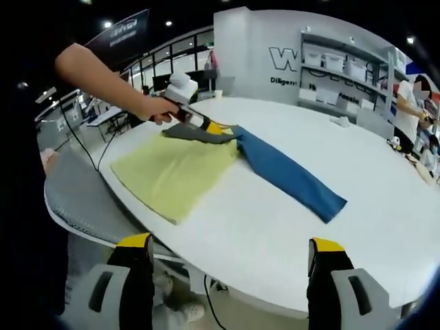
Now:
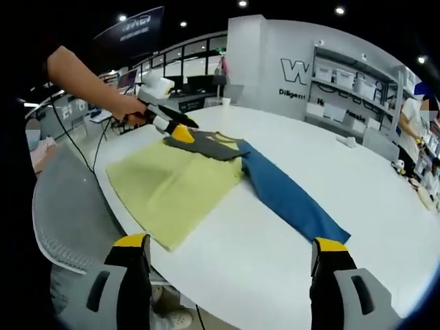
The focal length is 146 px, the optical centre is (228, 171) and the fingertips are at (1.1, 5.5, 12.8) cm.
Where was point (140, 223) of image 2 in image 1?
[147, 204]
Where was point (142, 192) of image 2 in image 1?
[147, 178]
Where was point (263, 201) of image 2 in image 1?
[260, 175]
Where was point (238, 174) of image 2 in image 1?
[234, 154]
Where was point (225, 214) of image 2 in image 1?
[224, 188]
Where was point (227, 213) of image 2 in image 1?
[226, 187]
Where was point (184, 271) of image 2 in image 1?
[190, 241]
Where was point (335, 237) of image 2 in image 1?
[331, 203]
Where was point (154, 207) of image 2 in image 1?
[159, 190]
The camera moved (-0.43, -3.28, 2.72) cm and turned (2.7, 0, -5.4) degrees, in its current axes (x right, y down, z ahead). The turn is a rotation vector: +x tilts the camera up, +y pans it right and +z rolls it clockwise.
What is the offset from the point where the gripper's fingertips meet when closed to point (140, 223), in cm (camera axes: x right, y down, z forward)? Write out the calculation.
In image 1: (147, 204)
Lens distortion: too large to triangulate
Depth ≈ 22.2 cm
Right of the camera ≈ -16.3 cm
Down from the camera ≈ 9.5 cm
Offset = (right, down, depth) - fingertips = (-16.3, 9.5, 22.2) - (1.1, 5.5, 12.8) = (-17.4, 4.0, 9.4) cm
If I closed now, would that point be between the fingertips? no
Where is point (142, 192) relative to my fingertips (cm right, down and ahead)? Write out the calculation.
In image 1: (147, 178)
Lens distortion: too large to triangulate
Depth ≈ 28.8 cm
Right of the camera ≈ -19.5 cm
Down from the camera ≈ 4.7 cm
Offset = (right, down, depth) - fingertips = (-19.5, 4.7, 28.8) - (1.1, 5.5, 12.8) = (-20.6, -0.8, 16.0) cm
If I closed now, would that point be between the fingertips? no
